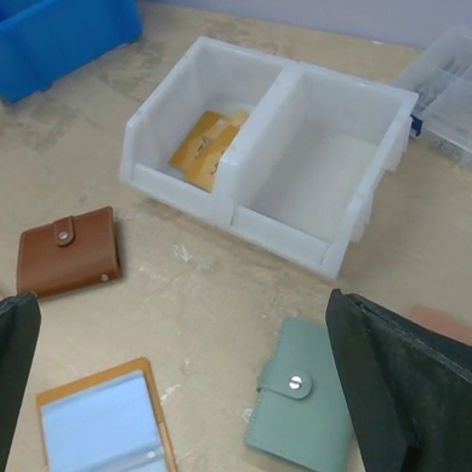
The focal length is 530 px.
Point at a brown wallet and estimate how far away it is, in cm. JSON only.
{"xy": [68, 260], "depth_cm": 52.7}
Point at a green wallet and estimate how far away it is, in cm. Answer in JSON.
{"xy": [300, 424], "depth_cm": 38.9}
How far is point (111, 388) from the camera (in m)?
0.453
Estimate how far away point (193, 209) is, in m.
0.512
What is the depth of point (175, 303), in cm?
49.6
